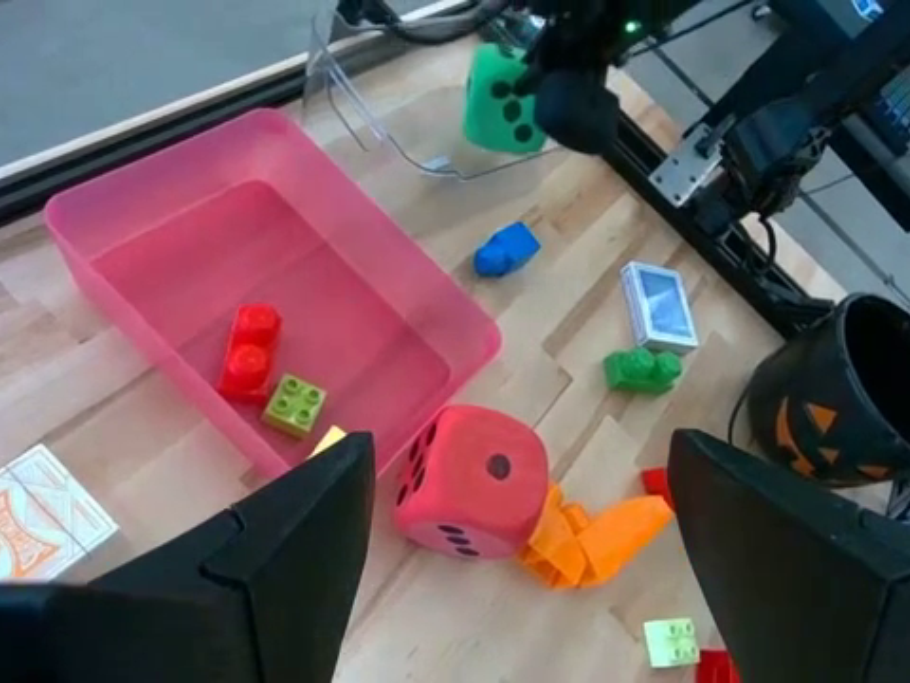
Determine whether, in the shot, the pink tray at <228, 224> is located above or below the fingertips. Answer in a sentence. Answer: In the shot, the pink tray at <228, 224> is above the fingertips.
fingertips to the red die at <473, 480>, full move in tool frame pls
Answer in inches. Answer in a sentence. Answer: The TCP reaches the red die at <473, 480> after a tool-frame translation of 0.4 in to the left, 6.0 in down and 9.2 in forward.
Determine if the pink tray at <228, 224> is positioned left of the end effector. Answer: yes
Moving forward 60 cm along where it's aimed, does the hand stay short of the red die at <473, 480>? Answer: no
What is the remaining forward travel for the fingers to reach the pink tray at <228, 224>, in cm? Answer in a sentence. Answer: Only counting the approach direction, the pink tray at <228, 224> is forward of the fingertip plane by 38.1 cm.
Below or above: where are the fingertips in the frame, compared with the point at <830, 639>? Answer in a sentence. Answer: In the frame, the fingertips are above the point at <830, 639>.
